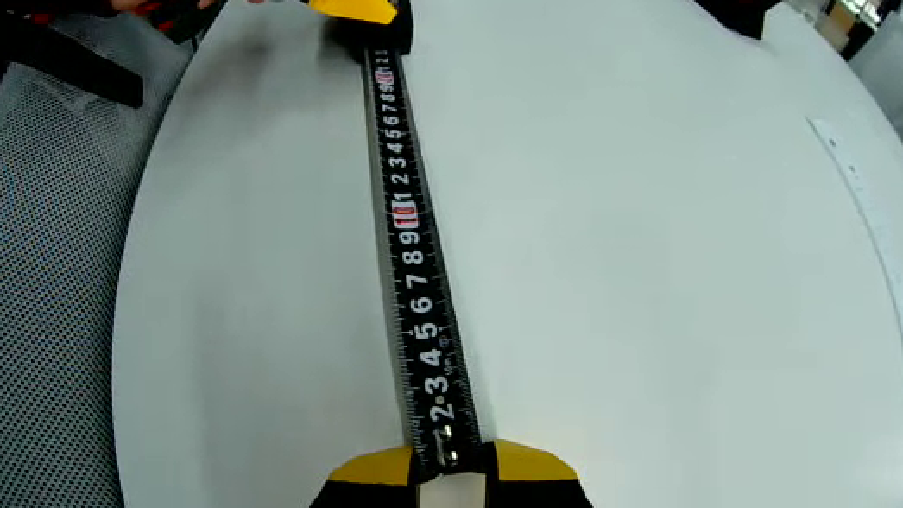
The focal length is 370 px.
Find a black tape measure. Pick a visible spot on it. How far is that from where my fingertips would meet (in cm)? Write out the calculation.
Where the fingertips would meet: at (464, 432), depth ≈ 12.5 cm
Black tape measure: at (432, 367), depth ≈ 11.6 cm
Forward = object depth - fingertip depth = 11.6 - 12.5 = -0.9 cm
Right of the fingertips ≈ -1.1 cm
Down from the fingertips ≈ -2.8 cm
Distance = sqrt(forward^2 + right^2 + down^2) = sqrt((-0.9)^2 + (-1.1)^2 + (-2.8)^2) = 3.1 cm
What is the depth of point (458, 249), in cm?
15.8
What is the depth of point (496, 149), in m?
0.180
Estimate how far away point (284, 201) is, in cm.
17.1
